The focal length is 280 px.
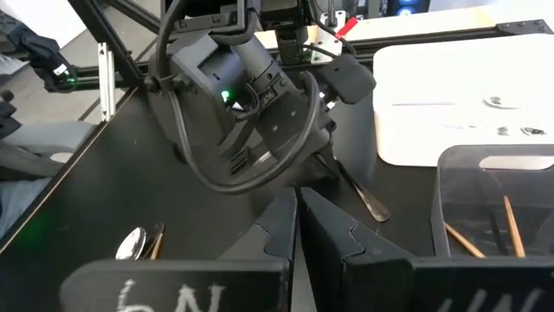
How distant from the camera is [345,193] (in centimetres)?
33.4

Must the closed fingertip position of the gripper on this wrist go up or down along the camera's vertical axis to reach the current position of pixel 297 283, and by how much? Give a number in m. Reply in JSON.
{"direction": "down", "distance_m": 0.110}

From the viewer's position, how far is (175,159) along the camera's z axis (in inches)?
17.44

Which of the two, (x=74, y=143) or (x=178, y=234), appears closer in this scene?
(x=178, y=234)

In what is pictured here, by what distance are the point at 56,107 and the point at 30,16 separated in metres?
1.08

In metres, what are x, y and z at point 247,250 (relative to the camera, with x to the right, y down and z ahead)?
(-0.006, 0.021, 0.061)

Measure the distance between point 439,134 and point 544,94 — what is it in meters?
0.14

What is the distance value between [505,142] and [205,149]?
0.836ft

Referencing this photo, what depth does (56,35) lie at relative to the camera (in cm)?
308.3

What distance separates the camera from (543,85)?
314 millimetres

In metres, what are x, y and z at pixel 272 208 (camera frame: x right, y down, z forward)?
(-0.001, 0.016, 0.085)

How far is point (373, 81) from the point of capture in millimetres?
277

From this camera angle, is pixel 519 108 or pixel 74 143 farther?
pixel 74 143

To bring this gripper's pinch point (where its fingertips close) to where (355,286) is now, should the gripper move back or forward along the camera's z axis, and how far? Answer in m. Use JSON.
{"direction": "back", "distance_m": 0.053}

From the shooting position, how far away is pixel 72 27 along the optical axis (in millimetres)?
3240

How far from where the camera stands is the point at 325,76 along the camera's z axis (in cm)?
28.9

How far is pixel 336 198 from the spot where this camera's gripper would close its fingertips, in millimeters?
234

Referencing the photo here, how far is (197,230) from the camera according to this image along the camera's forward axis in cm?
34.6

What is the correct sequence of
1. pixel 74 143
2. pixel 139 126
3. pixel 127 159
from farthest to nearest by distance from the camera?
pixel 74 143
pixel 139 126
pixel 127 159

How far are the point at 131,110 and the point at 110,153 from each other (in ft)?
0.40

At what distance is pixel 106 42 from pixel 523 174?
68.6cm

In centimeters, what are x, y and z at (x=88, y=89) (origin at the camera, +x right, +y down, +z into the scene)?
(-46.3, -16.0, 69.4)

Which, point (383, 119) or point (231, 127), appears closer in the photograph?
point (231, 127)

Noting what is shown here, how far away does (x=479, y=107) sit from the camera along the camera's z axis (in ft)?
1.17

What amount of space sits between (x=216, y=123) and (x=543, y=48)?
14.74 inches

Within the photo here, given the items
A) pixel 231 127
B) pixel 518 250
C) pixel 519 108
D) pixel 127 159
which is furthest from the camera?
pixel 127 159

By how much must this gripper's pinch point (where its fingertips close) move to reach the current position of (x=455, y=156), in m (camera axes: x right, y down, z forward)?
(0.152, -0.017, 0.141)
